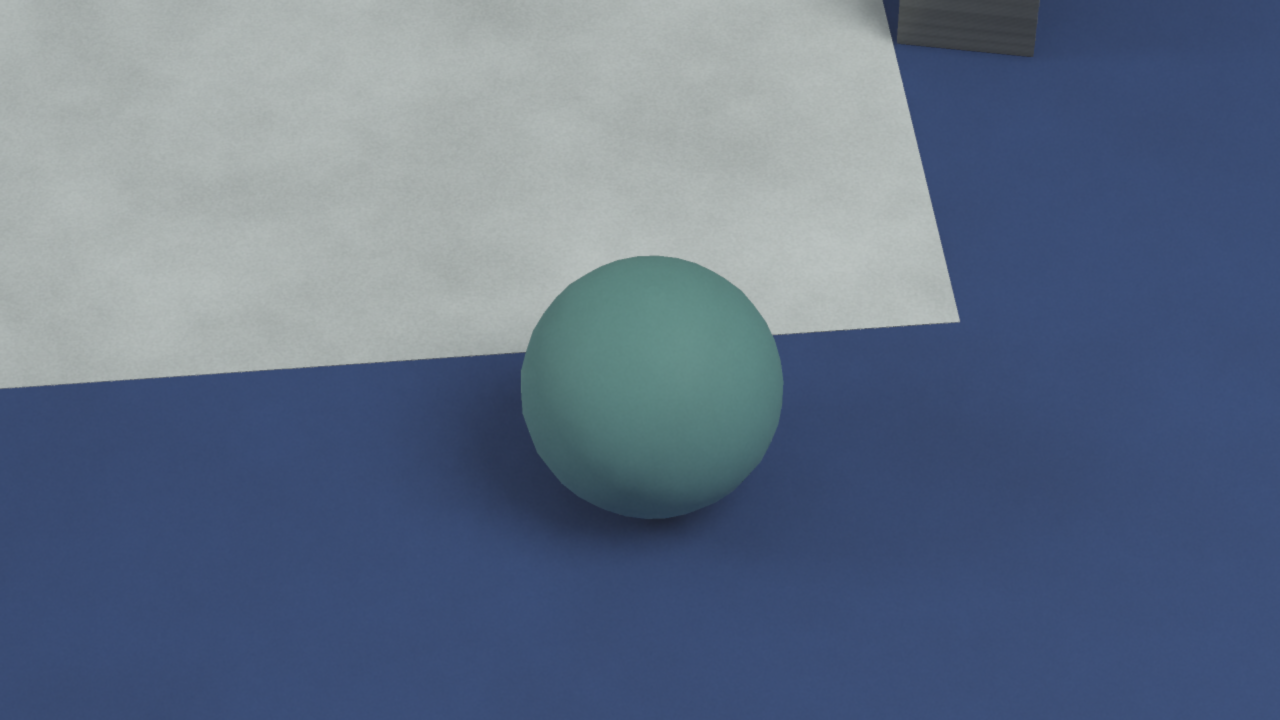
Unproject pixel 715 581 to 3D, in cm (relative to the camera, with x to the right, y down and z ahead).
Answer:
(1.6, 4.8, 96.2)

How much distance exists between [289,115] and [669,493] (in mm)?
176

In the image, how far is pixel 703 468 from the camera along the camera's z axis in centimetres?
94.5

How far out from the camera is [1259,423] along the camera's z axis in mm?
1000

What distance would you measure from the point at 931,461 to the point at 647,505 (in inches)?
2.93

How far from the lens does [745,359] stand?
0.945m

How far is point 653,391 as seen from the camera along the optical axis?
936 millimetres

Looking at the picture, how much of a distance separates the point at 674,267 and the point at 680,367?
0.027 meters

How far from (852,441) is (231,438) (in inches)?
5.45

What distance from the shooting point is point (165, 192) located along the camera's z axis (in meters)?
1.050

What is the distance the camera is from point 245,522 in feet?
3.193

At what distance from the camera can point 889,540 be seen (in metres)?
0.972

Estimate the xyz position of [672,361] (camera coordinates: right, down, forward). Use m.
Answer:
(0.007, 0.000, 0.937)

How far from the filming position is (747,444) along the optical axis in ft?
3.113

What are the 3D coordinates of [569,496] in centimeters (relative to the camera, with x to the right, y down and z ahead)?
(-1.6, 3.0, 98.0)

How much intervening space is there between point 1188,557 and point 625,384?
132mm

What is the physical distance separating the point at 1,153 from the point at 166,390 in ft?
0.301

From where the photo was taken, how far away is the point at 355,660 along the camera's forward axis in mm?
944
